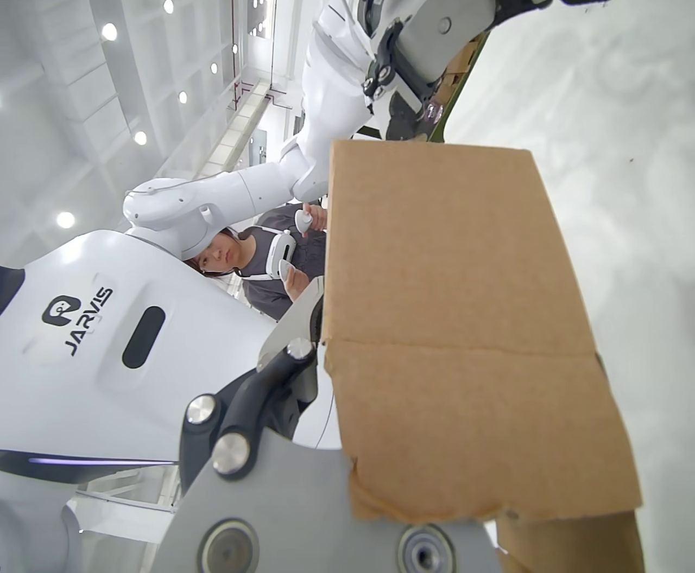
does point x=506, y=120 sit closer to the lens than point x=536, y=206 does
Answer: no
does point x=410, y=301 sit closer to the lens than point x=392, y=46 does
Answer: yes
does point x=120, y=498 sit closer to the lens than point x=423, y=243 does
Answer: no
